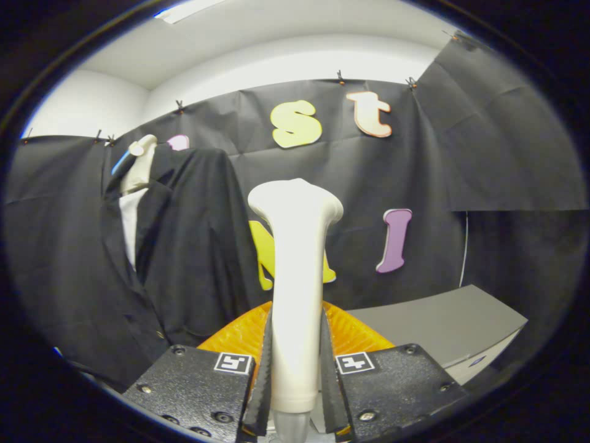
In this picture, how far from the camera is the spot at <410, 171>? approximately 64.7 centimetres
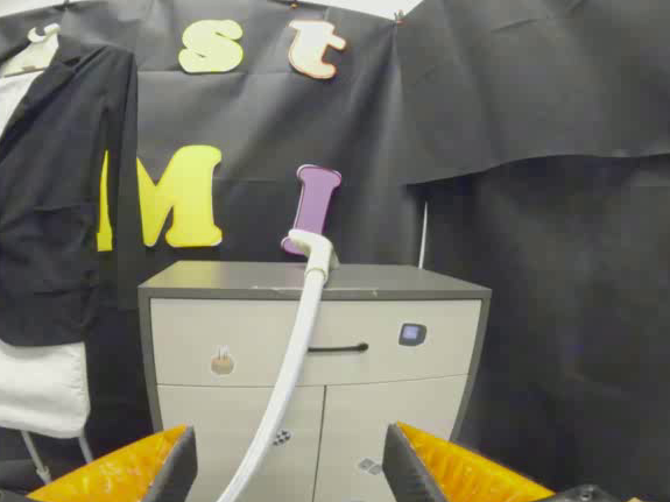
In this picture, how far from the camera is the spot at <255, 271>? approximately 63.5 centimetres
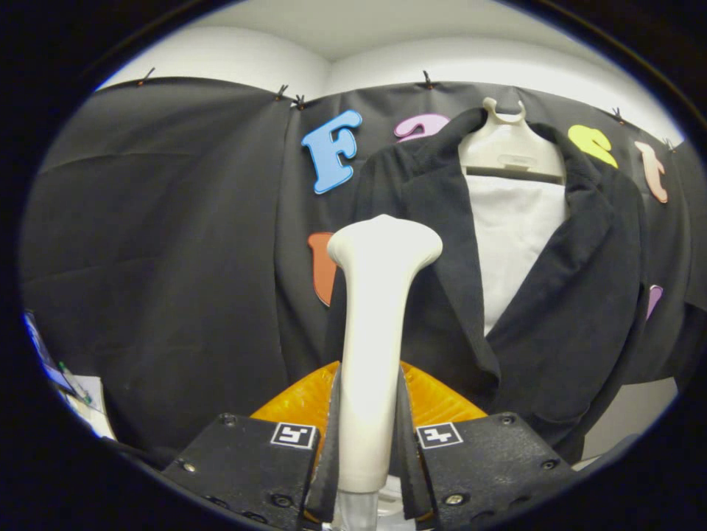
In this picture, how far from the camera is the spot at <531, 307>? approximately 17.2 centimetres
